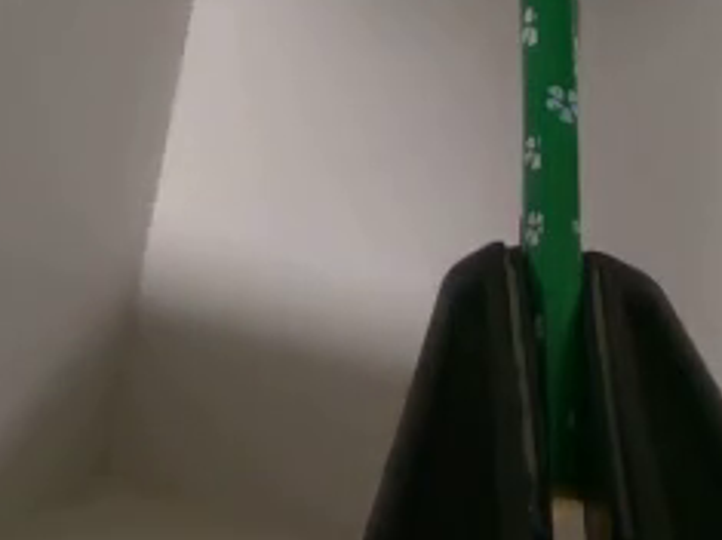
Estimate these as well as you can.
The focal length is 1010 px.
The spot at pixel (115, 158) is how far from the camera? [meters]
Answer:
around 0.285 meters
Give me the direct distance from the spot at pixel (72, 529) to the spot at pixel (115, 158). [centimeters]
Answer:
around 10.4 centimeters
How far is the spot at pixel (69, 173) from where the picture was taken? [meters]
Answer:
around 0.263 meters
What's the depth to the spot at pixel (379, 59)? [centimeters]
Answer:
around 30.4 centimeters
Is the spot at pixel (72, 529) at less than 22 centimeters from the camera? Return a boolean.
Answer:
false
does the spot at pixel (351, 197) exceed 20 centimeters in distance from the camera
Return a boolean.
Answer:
true
